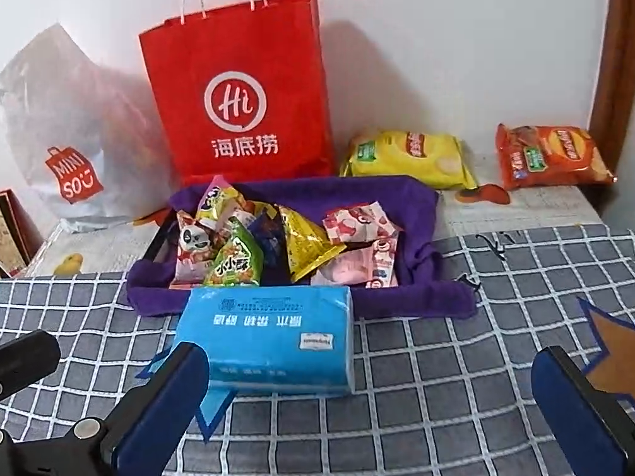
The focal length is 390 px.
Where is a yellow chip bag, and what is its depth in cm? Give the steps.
Location: (431, 158)
Edges: (348, 155), (463, 162)
Size in pixels = √((463 - 348)² + (162 - 155)²) = 115 px
Real size ≈ 16.8 cm
Distance = focal length × real size / size in pixels = 390 × 16.8 / 115 = 57.0 cm
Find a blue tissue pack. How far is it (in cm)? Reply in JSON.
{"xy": [276, 338], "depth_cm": 29.9}
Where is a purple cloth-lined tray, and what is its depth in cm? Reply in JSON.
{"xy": [410, 201], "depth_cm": 49.0}
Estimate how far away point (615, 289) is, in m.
0.391
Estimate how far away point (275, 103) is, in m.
0.455
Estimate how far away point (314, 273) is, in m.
0.419
